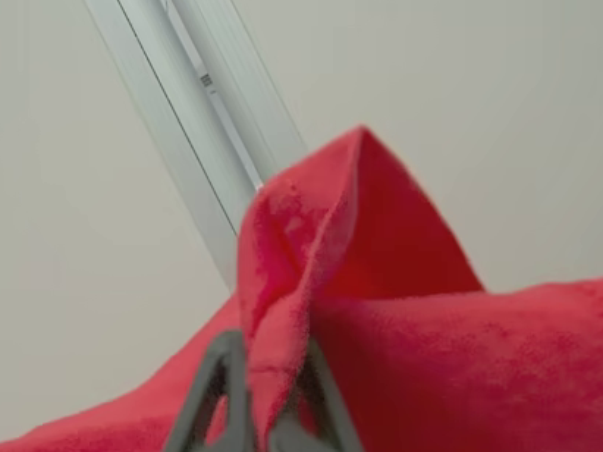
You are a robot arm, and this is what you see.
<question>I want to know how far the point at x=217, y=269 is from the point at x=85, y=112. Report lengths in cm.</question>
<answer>12.2 centimeters</answer>
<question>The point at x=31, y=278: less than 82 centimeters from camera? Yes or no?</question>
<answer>yes</answer>
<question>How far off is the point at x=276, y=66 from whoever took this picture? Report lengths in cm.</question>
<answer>39.1 centimeters</answer>
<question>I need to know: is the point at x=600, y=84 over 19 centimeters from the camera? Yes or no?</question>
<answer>yes</answer>
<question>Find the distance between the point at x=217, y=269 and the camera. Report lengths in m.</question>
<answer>0.405 meters</answer>
